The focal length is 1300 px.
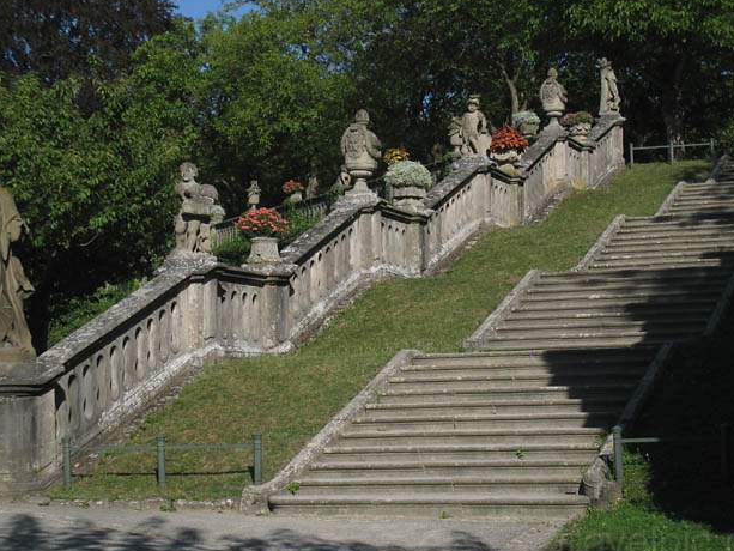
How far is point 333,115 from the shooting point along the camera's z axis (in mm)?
50278

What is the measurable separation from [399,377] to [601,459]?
165 inches

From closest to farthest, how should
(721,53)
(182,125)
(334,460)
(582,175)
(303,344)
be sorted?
(334,460), (303,344), (582,175), (721,53), (182,125)

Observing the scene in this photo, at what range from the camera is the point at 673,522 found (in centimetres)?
1039

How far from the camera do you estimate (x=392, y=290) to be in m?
21.0

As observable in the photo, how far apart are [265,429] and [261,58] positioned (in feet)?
131

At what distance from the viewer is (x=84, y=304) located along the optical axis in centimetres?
2952

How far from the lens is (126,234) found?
2707cm

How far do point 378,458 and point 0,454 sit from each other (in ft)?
12.7

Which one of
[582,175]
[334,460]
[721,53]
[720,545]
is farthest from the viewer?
[721,53]

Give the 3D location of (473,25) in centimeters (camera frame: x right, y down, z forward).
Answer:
(362, -847, 4396)

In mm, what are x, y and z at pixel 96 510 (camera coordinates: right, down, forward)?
(-2608, 2267, 12512)

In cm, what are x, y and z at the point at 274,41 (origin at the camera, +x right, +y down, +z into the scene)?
(-386, -980, 5426)

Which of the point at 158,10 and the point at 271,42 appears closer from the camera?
the point at 158,10

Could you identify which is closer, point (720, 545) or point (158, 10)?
point (720, 545)

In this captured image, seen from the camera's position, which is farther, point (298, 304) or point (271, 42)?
point (271, 42)

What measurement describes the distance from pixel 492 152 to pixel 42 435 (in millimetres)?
18039

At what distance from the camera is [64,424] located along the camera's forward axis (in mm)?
13969

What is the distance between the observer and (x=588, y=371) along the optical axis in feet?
49.7

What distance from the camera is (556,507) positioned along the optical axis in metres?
11.6

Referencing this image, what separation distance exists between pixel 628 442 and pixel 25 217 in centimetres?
1546

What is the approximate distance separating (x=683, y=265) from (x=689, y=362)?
6433 mm

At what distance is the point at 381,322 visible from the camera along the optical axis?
19348 millimetres
